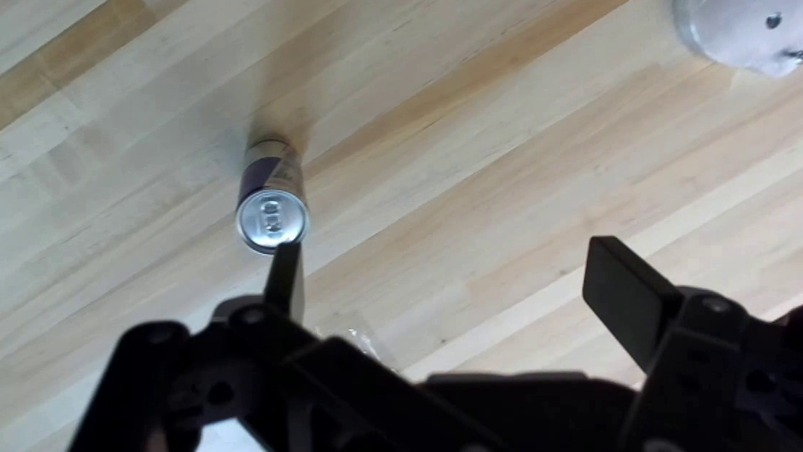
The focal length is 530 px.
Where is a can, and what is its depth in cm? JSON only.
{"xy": [275, 193], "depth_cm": 36.3}
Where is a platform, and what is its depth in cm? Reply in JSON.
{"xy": [745, 5], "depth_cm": 47.5}
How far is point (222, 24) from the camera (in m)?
0.443
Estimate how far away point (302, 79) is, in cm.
46.9
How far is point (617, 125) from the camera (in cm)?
52.5
